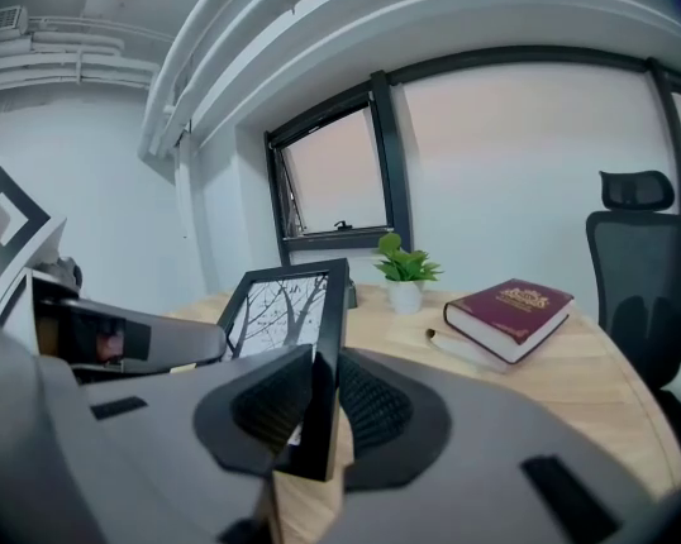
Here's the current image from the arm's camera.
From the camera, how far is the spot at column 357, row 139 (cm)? 97.5cm
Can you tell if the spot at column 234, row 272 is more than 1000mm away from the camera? yes
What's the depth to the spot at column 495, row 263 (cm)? 78.4cm
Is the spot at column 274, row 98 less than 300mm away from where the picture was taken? no
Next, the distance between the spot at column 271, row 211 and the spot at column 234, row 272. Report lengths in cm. 56.0cm
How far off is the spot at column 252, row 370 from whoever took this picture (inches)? 3.0in
